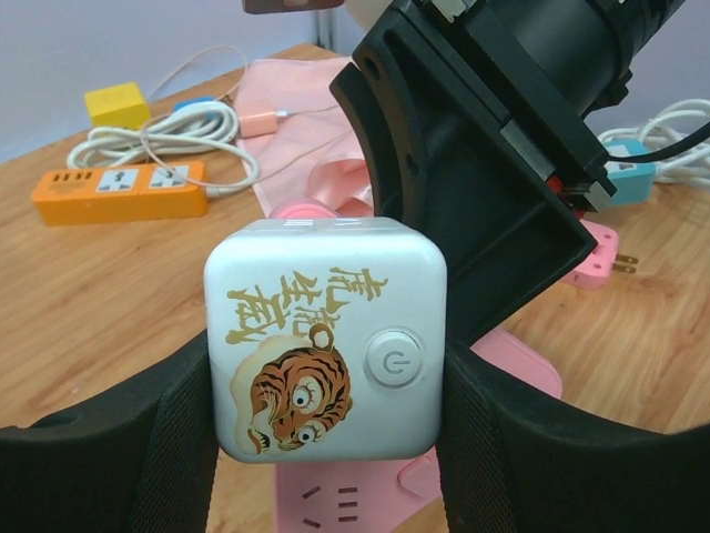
<question>Distance from camera to point (463, 136) minus distance to point (87, 409): what is it?
(A) 122 mm
(B) 203 mm
(C) 73 mm</question>
<answer>(C)</answer>
<question>Can you tell how far point (667, 143) is from the camera?
(A) 291 mm
(B) 456 mm</question>
<answer>(B)</answer>
<question>What's the camera depth reading for point (198, 313)?
(A) 998 mm
(B) 606 mm
(C) 1644 mm
(D) 368 mm</question>
<answer>(D)</answer>
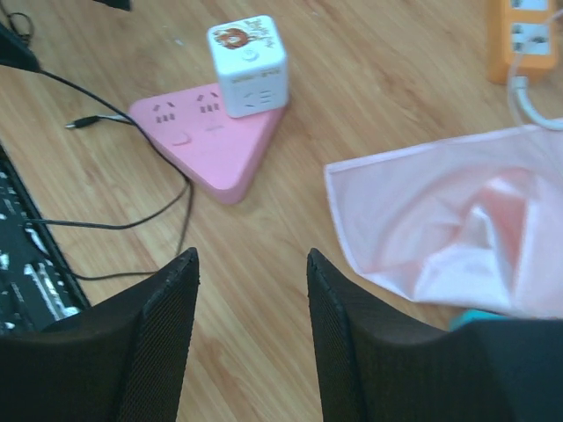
<question>Can you tell how far point (500, 42) is from the camera?
(A) 877 mm
(B) 572 mm
(C) 1345 mm
(D) 373 mm</question>
<answer>(D)</answer>
<question>What's the camera depth reading for point (18, 22)?
(A) 228 mm
(B) 406 mm</question>
<answer>(B)</answer>
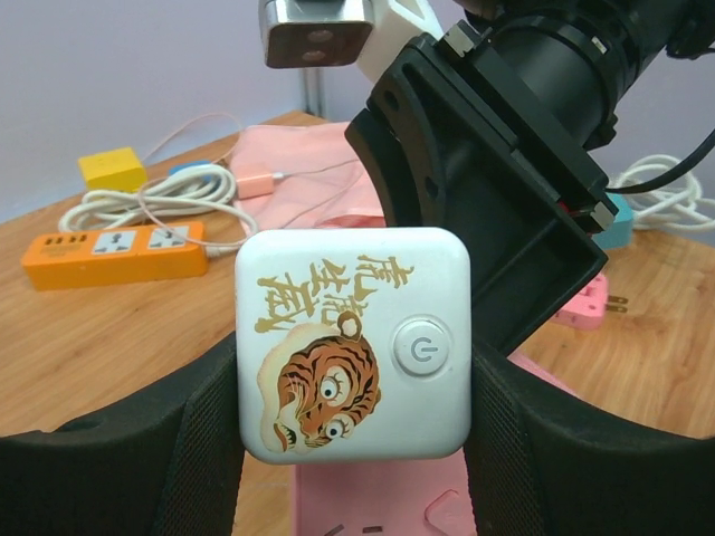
<question>Can you tell how far point (229, 418) is from the camera?
(A) 103 mm
(B) 34 mm
(C) 59 mm
(D) 19 mm</question>
<answer>(A)</answer>
<question>What's the camera depth reading for point (704, 164)?
(A) 502 mm
(B) 286 mm</question>
<answer>(A)</answer>
